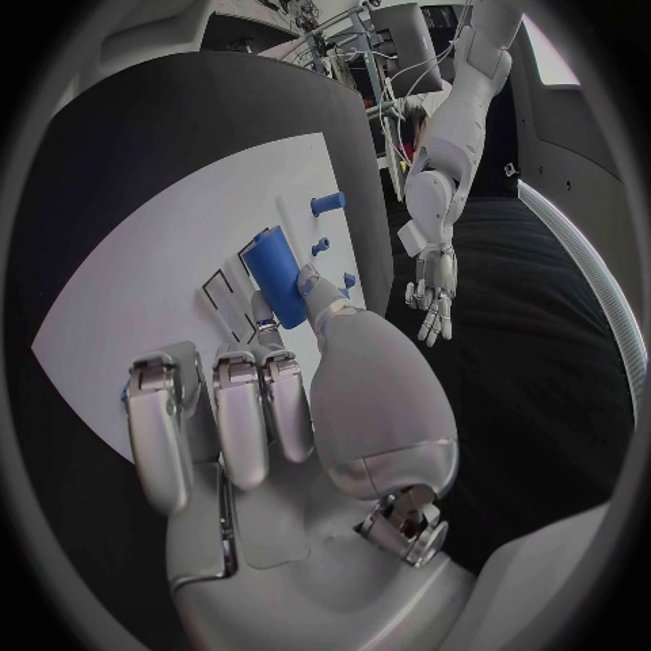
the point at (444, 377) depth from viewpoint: 66.7cm
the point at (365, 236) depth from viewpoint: 42.7cm
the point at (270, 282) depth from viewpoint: 12.1cm
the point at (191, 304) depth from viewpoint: 11.7cm
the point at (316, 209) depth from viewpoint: 22.2cm
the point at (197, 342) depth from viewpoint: 12.2cm
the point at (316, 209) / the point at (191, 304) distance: 17.7cm
